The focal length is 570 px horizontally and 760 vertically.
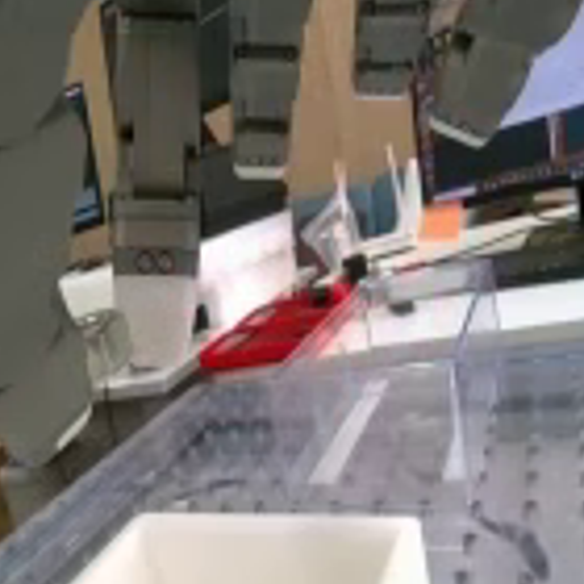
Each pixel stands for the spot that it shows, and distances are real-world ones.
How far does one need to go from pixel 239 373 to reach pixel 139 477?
1.534 feet

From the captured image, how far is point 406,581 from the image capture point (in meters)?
0.156

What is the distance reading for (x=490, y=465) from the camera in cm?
31.4

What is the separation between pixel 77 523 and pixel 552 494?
286 mm

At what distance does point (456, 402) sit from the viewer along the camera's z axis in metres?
0.326

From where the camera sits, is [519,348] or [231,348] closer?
[519,348]

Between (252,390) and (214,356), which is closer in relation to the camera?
(252,390)

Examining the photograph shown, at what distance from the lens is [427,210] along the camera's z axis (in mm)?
1144

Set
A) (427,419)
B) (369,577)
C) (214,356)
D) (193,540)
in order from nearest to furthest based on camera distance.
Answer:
1. (369,577)
2. (193,540)
3. (427,419)
4. (214,356)

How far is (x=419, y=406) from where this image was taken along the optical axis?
13.58 inches

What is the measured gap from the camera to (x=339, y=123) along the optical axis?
2982mm

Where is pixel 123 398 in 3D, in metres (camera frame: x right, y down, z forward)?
(-0.306, 0.145, 1.012)

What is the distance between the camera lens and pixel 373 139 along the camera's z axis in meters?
2.928

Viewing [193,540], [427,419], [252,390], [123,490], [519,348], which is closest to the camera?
[193,540]

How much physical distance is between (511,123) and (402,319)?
692 millimetres

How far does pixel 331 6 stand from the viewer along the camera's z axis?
9.567ft

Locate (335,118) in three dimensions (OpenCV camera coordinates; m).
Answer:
(0.221, -0.673, 2.990)

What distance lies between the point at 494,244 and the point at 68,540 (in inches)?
39.73

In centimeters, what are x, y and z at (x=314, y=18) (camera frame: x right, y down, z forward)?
(11.3, -105.8, 296.3)

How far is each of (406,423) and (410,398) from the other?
15mm

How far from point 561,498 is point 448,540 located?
5.6cm

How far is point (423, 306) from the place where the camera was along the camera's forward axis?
18.55 inches

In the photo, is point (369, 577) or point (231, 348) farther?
point (231, 348)
